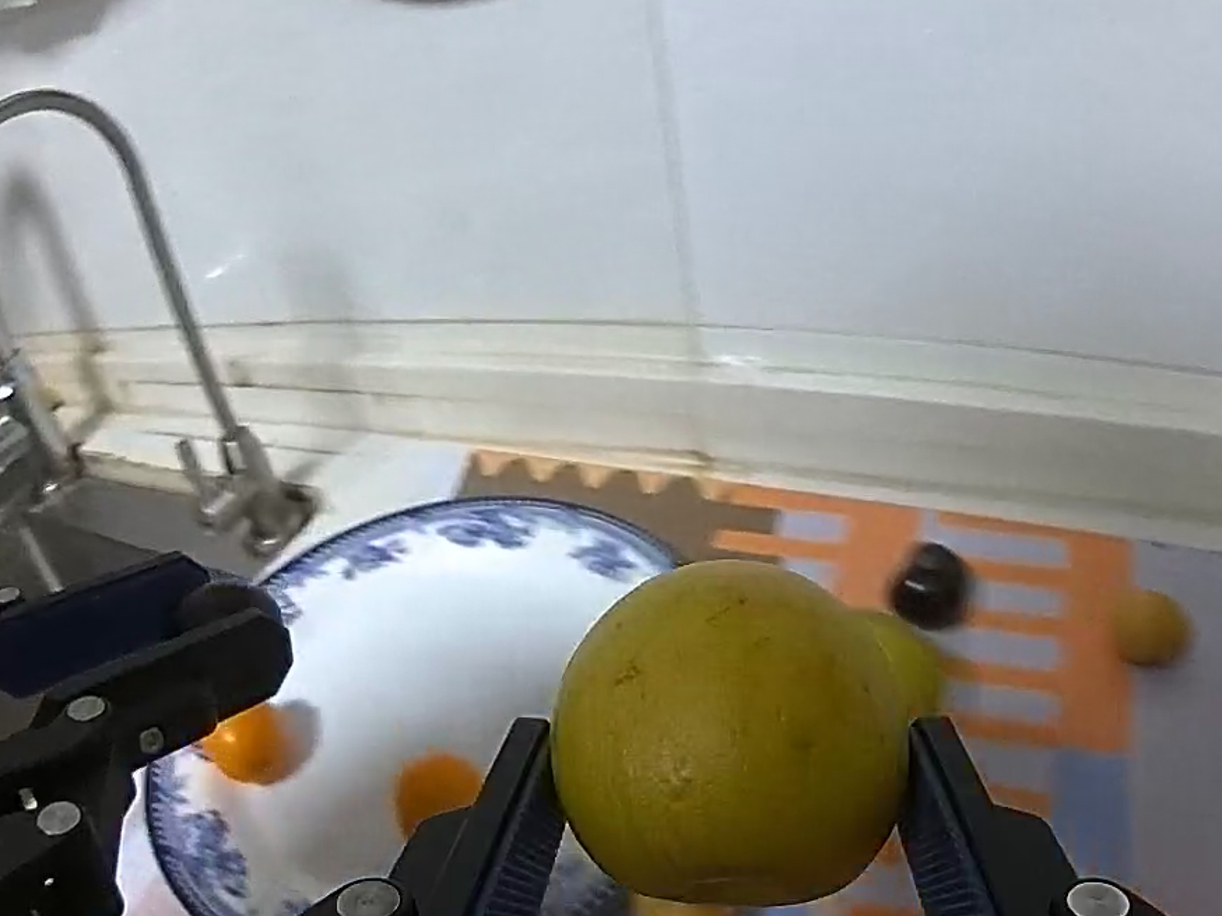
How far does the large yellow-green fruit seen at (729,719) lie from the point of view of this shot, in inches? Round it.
4 inches from the camera.

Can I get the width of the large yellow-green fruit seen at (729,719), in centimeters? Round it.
5 centimeters

